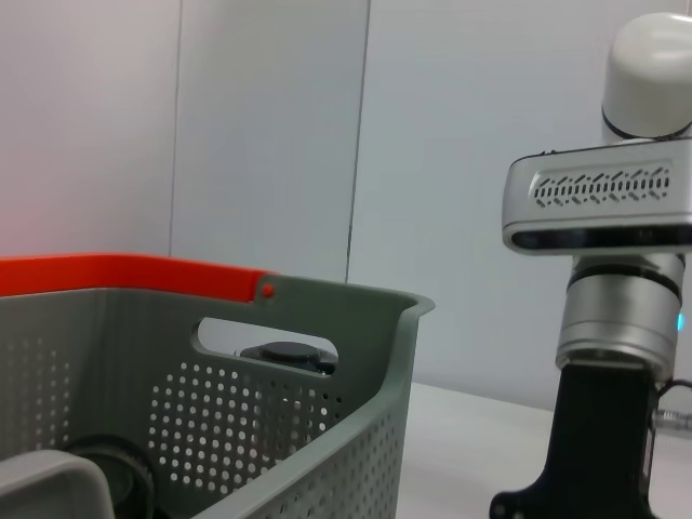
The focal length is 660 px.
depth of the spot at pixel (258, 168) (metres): 0.93
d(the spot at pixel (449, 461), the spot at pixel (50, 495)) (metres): 0.53
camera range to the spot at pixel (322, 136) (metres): 0.90
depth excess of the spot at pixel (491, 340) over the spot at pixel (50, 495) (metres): 0.71
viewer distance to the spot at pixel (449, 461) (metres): 0.62
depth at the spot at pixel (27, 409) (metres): 0.41
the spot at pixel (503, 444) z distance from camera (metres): 0.67
